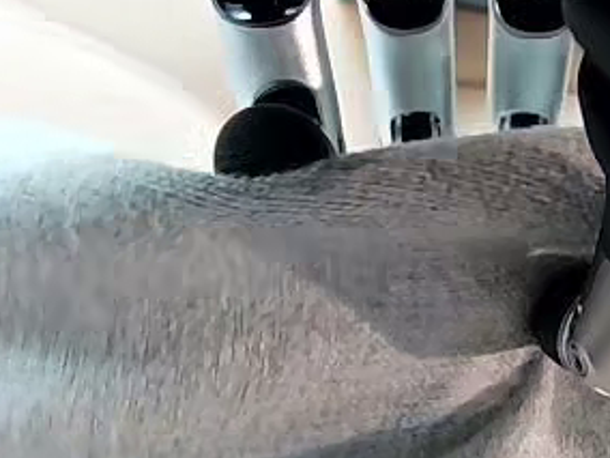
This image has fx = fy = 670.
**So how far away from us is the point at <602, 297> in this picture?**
8.2 centimeters

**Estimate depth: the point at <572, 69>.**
14.7 centimeters

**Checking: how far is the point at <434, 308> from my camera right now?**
10.4 centimeters

